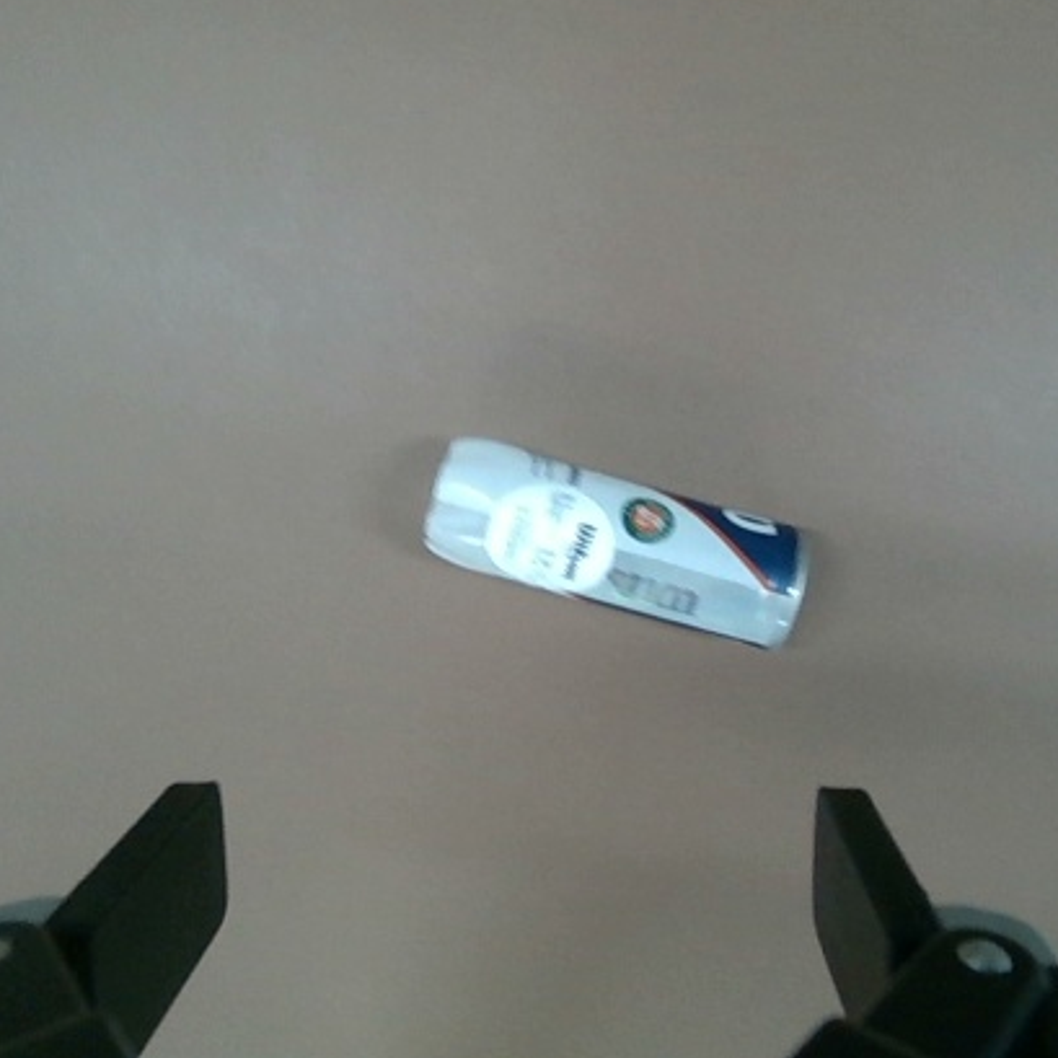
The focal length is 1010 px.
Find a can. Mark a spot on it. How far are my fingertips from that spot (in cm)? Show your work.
Where the fingertips would meet: pixel (519, 845), depth ~ 16.4 cm
Can: pixel (541, 521), depth ~ 55.8 cm
Forward = object depth - fingertip depth = 55.8 - 16.4 = 39.4 cm
Right of the fingertips ~ -1.2 cm
Down from the fingertips ~ -3.2 cm
Total distance = sqrt(forward**2 + right**2 + down**2) = sqrt(39.4**2 + (-1.2)**2 + (-3.2)**2) = 39.5 cm
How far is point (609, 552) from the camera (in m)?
0.56
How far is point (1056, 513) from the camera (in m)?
0.64
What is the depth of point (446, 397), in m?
0.62
